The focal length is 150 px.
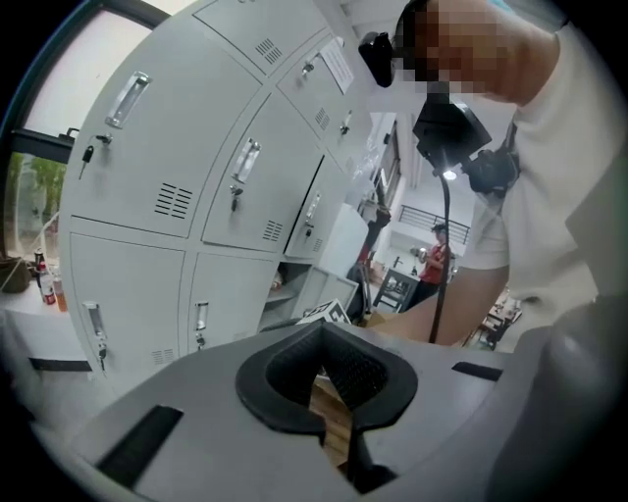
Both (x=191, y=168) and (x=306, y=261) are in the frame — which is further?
(x=306, y=261)

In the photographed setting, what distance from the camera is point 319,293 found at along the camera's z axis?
0.768 m

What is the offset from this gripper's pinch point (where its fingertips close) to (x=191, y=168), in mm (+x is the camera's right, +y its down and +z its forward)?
(-266, -223, 120)

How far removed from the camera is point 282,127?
0.347 metres

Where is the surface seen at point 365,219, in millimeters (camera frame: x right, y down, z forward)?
(540, -346, 1599)

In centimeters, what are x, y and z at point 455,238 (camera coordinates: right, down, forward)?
(436.8, -35.7, 368.3)

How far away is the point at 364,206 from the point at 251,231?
1403 mm

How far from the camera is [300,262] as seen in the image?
2.173 feet

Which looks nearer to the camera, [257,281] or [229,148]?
[229,148]

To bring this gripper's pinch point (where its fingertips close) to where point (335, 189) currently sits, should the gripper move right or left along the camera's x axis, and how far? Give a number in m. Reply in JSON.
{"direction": "right", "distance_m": 0.077}

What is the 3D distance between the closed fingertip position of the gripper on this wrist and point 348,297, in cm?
66.5

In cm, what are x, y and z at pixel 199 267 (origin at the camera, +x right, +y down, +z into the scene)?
(-29.7, 4.3, 31.8)

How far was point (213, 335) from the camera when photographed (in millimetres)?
405

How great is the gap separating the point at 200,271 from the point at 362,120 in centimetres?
98.0

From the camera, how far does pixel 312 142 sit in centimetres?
45.6

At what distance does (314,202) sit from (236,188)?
31.5 cm

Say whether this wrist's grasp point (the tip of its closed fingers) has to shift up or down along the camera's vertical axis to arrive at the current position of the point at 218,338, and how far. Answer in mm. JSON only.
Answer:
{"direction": "down", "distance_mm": 262}

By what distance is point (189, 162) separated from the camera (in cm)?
22.2

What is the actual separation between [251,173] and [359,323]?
3.321ft

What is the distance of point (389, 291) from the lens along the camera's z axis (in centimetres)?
164.6

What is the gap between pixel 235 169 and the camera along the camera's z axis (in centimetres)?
30.1

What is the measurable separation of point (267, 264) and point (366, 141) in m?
0.873

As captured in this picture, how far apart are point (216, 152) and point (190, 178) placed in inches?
3.17

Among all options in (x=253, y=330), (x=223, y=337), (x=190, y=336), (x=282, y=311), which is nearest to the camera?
(x=190, y=336)

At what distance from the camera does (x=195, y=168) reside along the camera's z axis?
0.776 feet

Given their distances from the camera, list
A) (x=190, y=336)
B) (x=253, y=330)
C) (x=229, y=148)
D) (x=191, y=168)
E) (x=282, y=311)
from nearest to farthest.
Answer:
(x=191, y=168) → (x=229, y=148) → (x=190, y=336) → (x=253, y=330) → (x=282, y=311)

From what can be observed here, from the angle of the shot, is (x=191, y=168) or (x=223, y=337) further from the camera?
(x=223, y=337)
